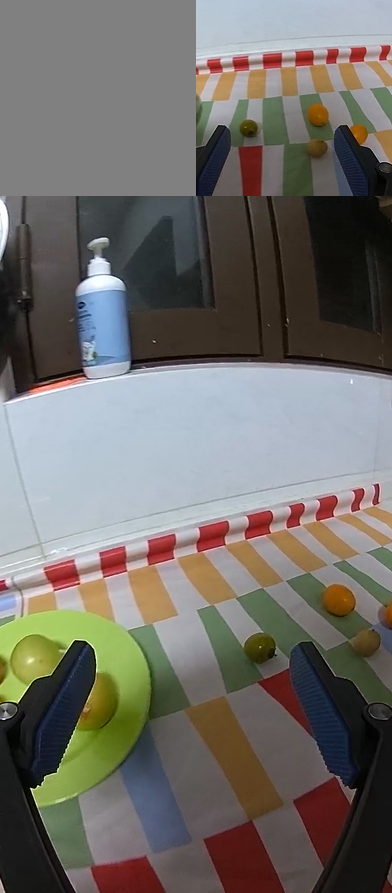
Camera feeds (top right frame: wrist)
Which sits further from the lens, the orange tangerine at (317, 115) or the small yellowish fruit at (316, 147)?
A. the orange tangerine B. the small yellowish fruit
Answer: A.
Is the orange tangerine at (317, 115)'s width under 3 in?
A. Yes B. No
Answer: A.
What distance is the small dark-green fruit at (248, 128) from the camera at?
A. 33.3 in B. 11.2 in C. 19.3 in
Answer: B.
